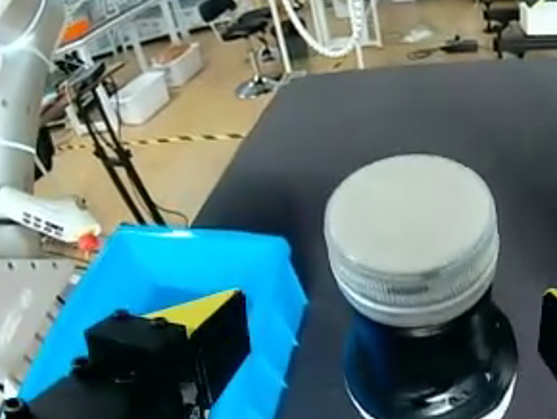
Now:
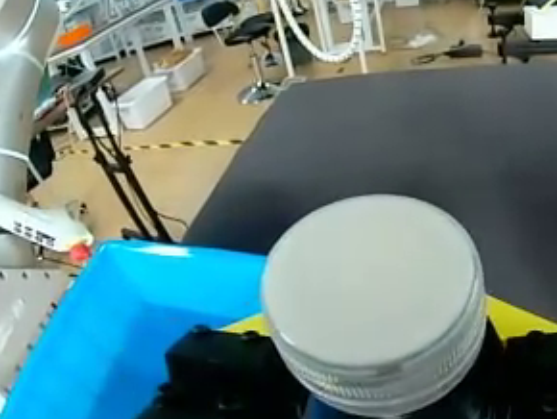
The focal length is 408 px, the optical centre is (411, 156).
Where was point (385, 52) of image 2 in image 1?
[381, 47]
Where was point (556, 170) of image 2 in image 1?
[547, 160]
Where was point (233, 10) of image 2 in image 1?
[230, 5]
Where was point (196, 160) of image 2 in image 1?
[194, 154]
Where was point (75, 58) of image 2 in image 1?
[72, 54]
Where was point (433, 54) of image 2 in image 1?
[428, 49]
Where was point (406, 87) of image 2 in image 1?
[404, 81]
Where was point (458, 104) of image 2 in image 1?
[454, 98]
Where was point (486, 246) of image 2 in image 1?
hidden
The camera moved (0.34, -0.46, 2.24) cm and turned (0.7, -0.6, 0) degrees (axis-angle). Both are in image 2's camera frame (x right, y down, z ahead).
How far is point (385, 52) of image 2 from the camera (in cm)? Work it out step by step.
Same point in image 1: (381, 47)
Lens distortion: small
With the camera's turn undone = (381, 47) rotated by (-0.7, 0.6, 0) degrees = (385, 52)
Disparity in x = 385 - 385 = 0 px, too small to triangulate
Estimated depth: about 281.3 cm
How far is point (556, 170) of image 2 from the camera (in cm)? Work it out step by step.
Same point in image 1: (547, 160)
Lens distortion: too large to triangulate
Estimated depth: about 38.6 cm
